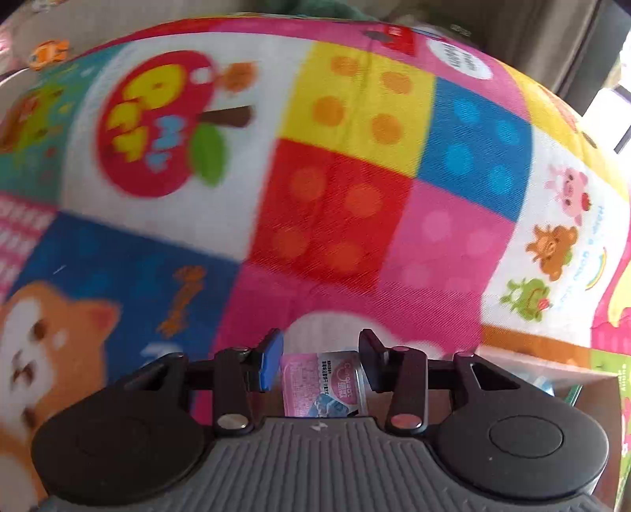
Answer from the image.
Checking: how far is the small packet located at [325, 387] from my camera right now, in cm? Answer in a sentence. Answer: The depth is 10.7 cm.
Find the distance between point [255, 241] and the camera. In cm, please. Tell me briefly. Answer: 21.1 cm from the camera.
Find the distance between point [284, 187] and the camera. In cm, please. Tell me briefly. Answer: Maybe 19.9 cm.
